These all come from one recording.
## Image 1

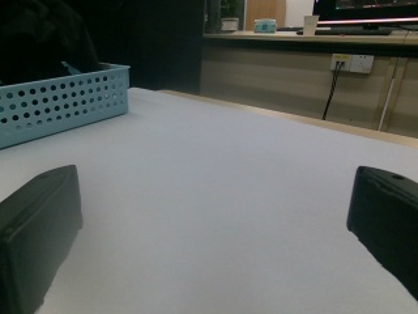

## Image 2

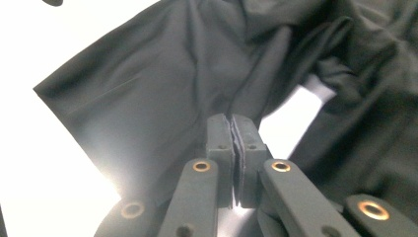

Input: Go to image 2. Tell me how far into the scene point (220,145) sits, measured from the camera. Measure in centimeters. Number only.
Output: 7.6
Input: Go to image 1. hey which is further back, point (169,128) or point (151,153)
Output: point (169,128)
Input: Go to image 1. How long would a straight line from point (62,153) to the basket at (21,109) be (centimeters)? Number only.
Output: 8.9
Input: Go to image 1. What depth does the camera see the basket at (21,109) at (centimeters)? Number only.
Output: 37.4
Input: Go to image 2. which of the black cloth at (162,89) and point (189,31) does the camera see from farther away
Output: point (189,31)
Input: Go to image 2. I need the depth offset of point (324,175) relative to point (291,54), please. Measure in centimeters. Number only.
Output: -5.5
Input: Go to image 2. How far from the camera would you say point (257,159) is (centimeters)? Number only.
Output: 7.2
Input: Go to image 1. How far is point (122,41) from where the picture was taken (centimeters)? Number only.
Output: 104.3
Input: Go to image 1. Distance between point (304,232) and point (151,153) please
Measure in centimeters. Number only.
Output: 21.2
